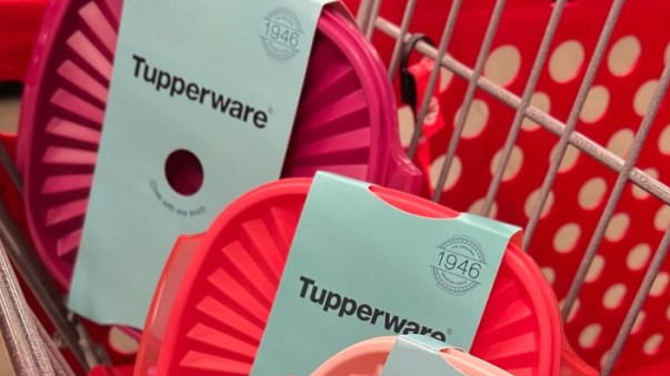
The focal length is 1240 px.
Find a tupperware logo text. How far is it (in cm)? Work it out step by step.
Location: (363, 312)
Edge pixels: (299, 290), (447, 339)
Size in the image = √((447 - 299)² + (339 - 290)²) = 156 px
True size ≈ 7.1 cm
Distance = focal length × true size / size in the image = 1240 × 7.1 / 156 = 56.4 cm
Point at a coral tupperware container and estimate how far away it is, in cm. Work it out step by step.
Location: (238, 316)
Edge pixels: (139, 353), (548, 292)
Size in the image = √((548 - 139)² + (353 - 292)²) = 414 px
True size ≈ 20.3 cm
Distance = focal length × true size / size in the image = 1240 × 20.3 / 414 = 60.8 cm
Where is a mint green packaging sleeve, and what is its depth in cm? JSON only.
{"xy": [186, 115], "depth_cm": 63.6}
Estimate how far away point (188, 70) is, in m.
0.624
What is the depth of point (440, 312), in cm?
54.7
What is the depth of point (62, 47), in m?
0.671
